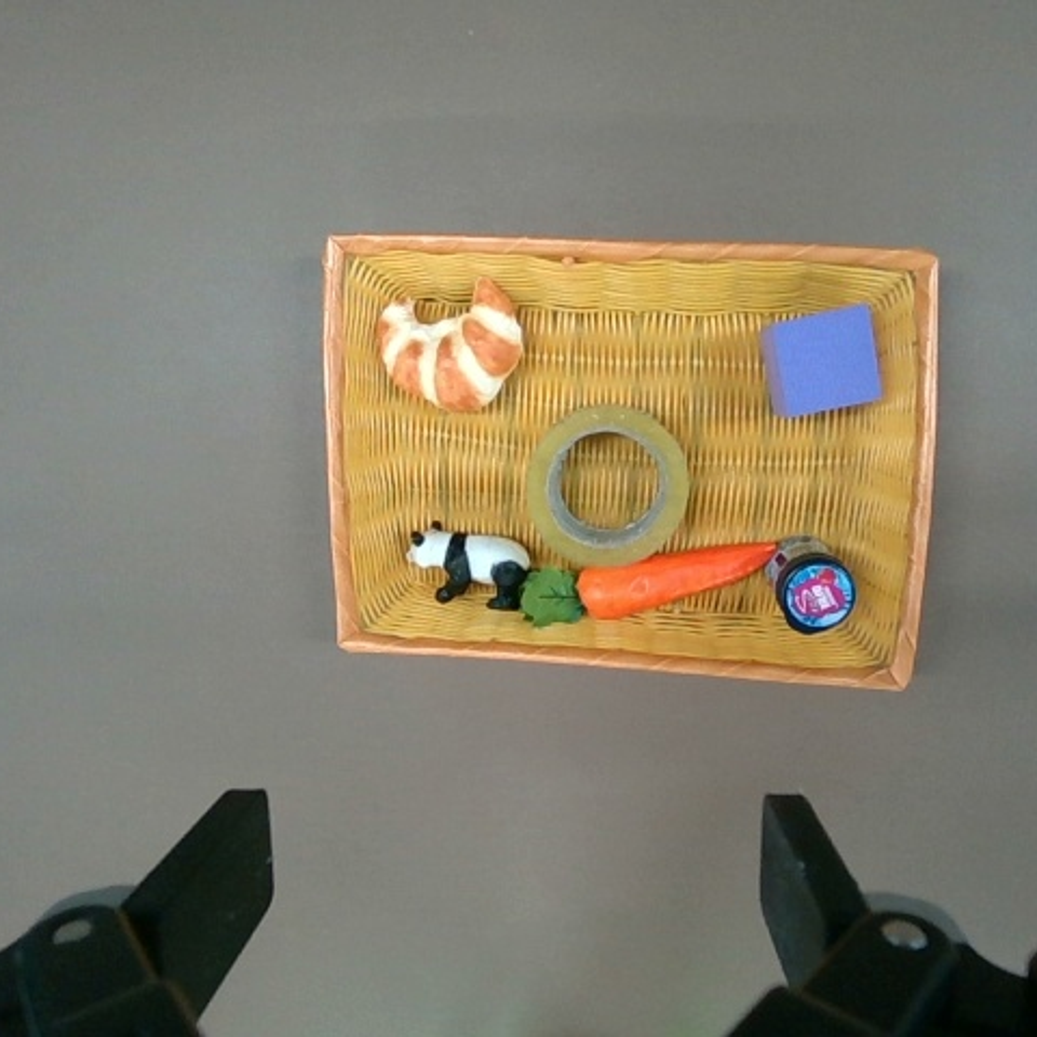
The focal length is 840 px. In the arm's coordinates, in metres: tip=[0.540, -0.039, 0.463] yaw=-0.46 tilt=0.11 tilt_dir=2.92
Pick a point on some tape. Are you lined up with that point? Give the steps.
Tape: pixel (588, 545)
Spot straight below the gripper: (617, 546)
Offset right in the picture ≈ -0.020 m
Offset up in the picture ≈ 0.001 m
Picture right, in the arm's axes = (cos(yaw), sin(yaw)) = (cos(-0.46), sin(-0.46)) = (0.896, -0.444)
Picture up, in the arm's axes = (-sin(yaw), cos(yaw)) = (0.444, 0.896)
Move = offset right × picture right + offset up × picture up = -0.020 × (0.896, -0.444) + 0.001 × (0.444, 0.896) = (-0.017, 0.010) m
New position = tip + move = (0.540, -0.039) + (-0.017, 0.010) = (0.523, -0.029) m
Distance to move = √((-0.017)² + 0.010²) = 0.01972 m
Lined up (within 0.02 m)? 0.01972 < 0.02, so yes
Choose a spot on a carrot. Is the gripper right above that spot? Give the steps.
Carrot: pixel (616, 593)
Spot straight below the gripper: (617, 546)
Offset right in the picture ≈ -0.001 m
Offset up in the picture ≈ -0.033 m
Picture right, in the arm's axes = (cos(yaw), sin(yaw)) = (cos(-0.46), sin(-0.46)) = (0.896, -0.444)
Picture up, in the arm's axes = (-sin(yaw), cos(yaw)) = (0.444, 0.896)
Move = offset right × picture right + offset up × picture up = -0.001 × (0.896, -0.444) + (-0.033) × (0.444, 0.896) = (-0.016, -0.029) m
New position = tip + move = (0.540, -0.039) + (-0.016, -0.029) = (0.524, -0.068) m
Distance to move = √((-0.016)² + (-0.029)²) = 0.033 m
Lined up (within 0.02 m)? 0.033 ≥ 0.02, so no
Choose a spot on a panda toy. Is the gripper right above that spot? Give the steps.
Panda toy: pixel (472, 560)
Spot straight below the gripper: (617, 546)
Offset right in the picture ≈ -0.105 m
Offset up in the picture ≈ -0.011 m
Picture right, in the arm's axes = (cos(yaw), sin(yaw)) = (cos(-0.46), sin(-0.46)) = (0.896, -0.444)
Picture up, in the arm's axes = (-sin(yaw), cos(yaw)) = (0.444, 0.896)
Move = offset right × picture right + offset up × picture up = -0.105 × (0.896, -0.444) + (-0.011) × (0.444, 0.896) = (-0.099, 0.037) m
New position = tip + move = (0.540, -0.039) + (-0.099, 0.037) = (0.441, -0.002) m
Distance to move = √((-0.099)² + 0.037²) = 0.106 m
Lined up (within 0.02 m)? 0.106 ≥ 0.02, so no
